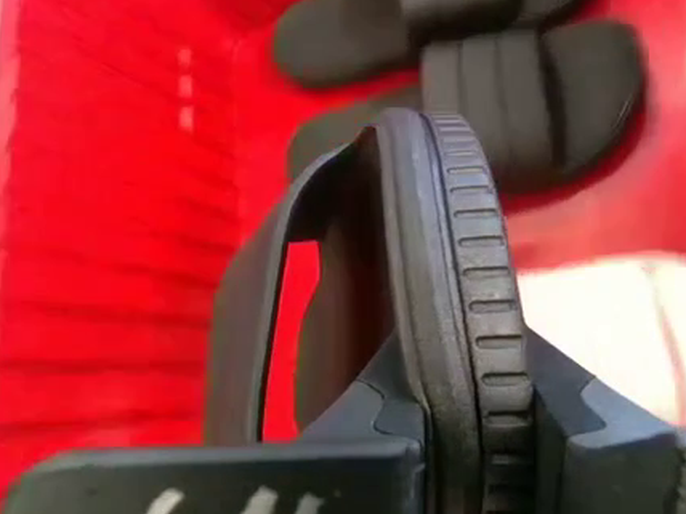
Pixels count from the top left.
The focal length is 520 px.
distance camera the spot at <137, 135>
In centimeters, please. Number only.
41
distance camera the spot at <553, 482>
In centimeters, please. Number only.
6
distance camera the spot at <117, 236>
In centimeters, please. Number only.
37
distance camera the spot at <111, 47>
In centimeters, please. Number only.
41
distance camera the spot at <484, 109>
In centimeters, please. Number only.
31
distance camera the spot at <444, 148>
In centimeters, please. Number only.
10
